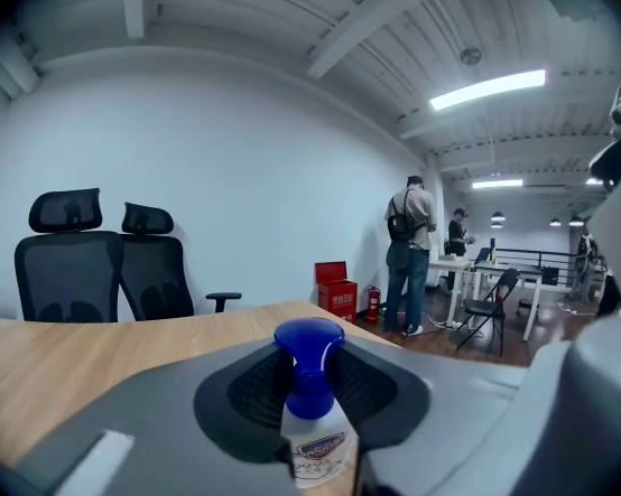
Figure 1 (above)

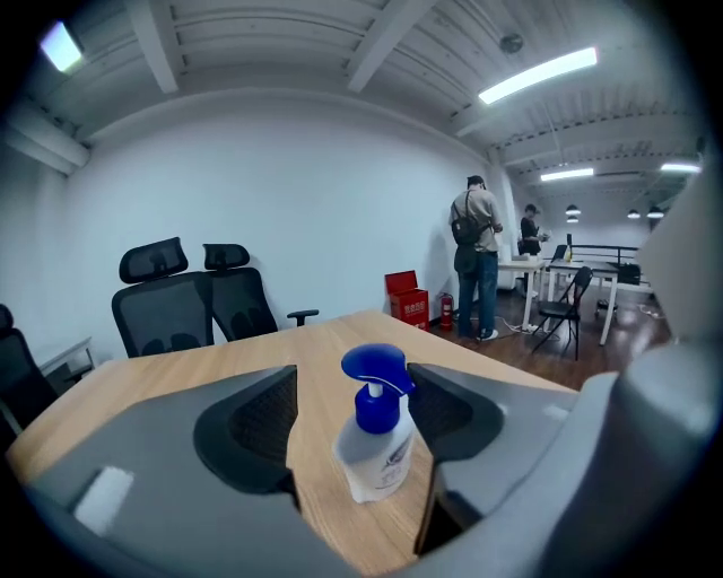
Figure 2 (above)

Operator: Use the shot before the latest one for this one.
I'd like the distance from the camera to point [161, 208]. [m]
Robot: 0.81
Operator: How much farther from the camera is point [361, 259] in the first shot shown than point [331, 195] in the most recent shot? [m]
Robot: 0.61
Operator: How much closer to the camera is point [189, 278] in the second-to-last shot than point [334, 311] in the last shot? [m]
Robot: 0.42
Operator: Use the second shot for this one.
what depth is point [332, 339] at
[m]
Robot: 0.45
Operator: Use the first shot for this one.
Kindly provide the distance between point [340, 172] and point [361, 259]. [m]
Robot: 0.94
